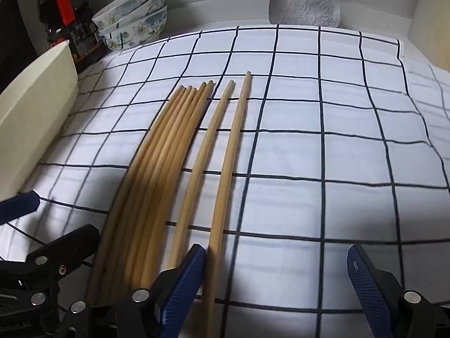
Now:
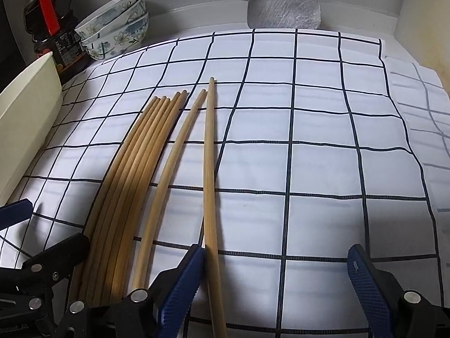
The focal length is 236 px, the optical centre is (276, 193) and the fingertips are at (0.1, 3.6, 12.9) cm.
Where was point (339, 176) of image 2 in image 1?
[369, 165]
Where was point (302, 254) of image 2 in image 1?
[339, 237]
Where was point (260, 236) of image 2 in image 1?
[299, 219]
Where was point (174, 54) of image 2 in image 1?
[197, 45]
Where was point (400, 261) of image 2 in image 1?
[426, 244]
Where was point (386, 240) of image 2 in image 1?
[415, 224]
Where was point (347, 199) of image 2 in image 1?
[377, 187]
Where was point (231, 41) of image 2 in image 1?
[256, 35]
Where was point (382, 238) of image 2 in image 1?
[411, 223]
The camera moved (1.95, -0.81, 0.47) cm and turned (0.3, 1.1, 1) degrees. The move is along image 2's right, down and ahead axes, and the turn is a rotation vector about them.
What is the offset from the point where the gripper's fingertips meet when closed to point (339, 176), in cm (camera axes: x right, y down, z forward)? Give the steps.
Match in image 1: (369, 165)
Lens distortion: too large to triangulate
Estimated depth ≈ 14.5 cm
Right of the camera = (x − centre x) × depth / focal length = (339 − 276) × 14.5 / 236 = 3.9 cm
Down from the camera = (y − centre y) × depth / focal length = (176 − 193) × 14.5 / 236 = -1.0 cm
Offset = (right, down, depth) − fingertips = (3.9, -1.0, 14.5) − (0.1, 3.6, 12.9) = (3.8, -4.6, 1.6) cm
Between the fingers? no
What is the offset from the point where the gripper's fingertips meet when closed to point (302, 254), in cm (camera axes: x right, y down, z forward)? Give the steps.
Match in image 1: (339, 237)
Lens distortion: small
With the camera's turn undone = (339, 237) rotated by (-0.3, -1.1, -1) degrees = (335, 237)
Disparity in x = 335 − 302 = 33 px
Pixels from centre = 335 − 276 = 59 px
Depth = (focal length × move right − pixels from centre × move ahead) / disparity = (236 × 1.95 − 59 × 0.47) / 33 = (460.2 − 27.73) / 33 = 432.47 / 33 = 13.1 cm
Right of the camera = (x − centre x) × depth / focal length = (302 − 276) × 13.1 / 236 = 1.4 cm
Down from the camera = (y − centre y) × depth / focal length = (254 − 193) × 13.1 / 236 = 3.4 cm
Offset = (right, down, depth) − fingertips = (1.4, 3.4, 13.1) − (0.1, 3.6, 12.9) = (1.3, -0.2, 0.2) cm
Between the fingers? yes
